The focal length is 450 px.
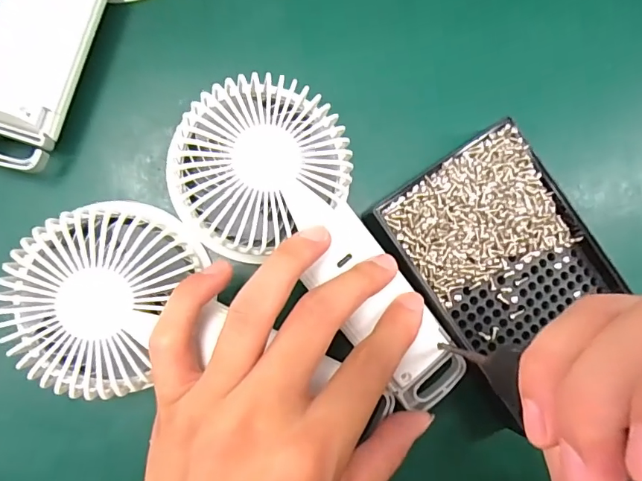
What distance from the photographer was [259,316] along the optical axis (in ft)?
0.540

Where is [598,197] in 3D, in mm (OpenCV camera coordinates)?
(159, -25, 259)

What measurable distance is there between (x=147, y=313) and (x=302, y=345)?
0.232 feet

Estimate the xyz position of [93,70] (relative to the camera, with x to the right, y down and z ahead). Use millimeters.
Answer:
(-113, -84, 223)

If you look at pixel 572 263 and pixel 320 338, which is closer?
pixel 320 338

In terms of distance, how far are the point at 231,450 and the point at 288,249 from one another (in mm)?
75

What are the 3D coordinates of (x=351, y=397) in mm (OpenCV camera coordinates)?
(11, 57, 164)

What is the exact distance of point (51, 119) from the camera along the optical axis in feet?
0.673

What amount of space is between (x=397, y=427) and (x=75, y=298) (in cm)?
15.2

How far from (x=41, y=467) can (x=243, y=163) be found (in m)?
0.175

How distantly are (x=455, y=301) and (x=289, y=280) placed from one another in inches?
3.89

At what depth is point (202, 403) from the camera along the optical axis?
167mm

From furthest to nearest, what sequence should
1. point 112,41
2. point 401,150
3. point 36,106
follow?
1. point 401,150
2. point 112,41
3. point 36,106

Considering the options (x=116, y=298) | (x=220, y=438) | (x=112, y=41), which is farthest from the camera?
(x=112, y=41)

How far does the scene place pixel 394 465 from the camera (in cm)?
19.8

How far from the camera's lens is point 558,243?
23.7 centimetres

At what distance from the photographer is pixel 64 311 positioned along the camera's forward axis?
0.178 m

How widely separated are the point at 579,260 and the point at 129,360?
22.6 centimetres

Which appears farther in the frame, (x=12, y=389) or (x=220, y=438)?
(x=12, y=389)

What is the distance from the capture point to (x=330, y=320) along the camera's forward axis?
0.169 meters

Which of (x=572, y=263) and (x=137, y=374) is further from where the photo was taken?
(x=572, y=263)

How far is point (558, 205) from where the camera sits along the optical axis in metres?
0.236

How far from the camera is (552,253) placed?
23.7 cm
